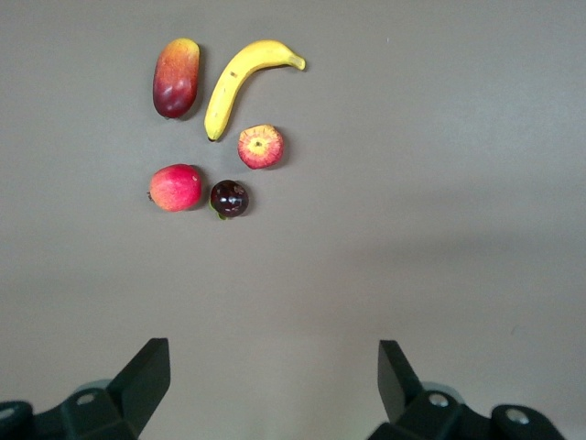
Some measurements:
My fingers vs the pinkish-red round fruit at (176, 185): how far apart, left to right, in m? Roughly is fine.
left 0.17 m
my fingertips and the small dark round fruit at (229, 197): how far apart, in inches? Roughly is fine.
about 16 in
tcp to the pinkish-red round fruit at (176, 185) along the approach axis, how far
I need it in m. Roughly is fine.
about 0.39 m
